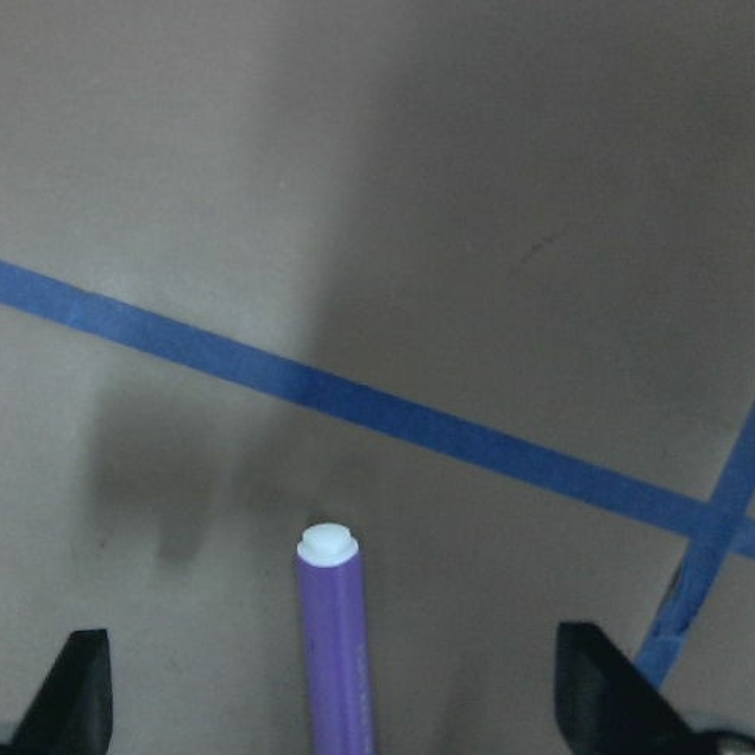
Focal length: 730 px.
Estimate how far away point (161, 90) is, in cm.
16.7
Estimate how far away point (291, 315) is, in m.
0.176
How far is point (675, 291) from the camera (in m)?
0.174
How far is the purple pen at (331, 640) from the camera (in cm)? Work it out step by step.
Real span ~ 1.5 cm
Edges: (306, 642), (365, 638)
Span in pixels = sqrt((365 - 306)**2 + (642 - 638)**2) = 59 px
Depth = focal length * real span / span in pixels = 730 * 1.5 / 59 = 18.6 cm
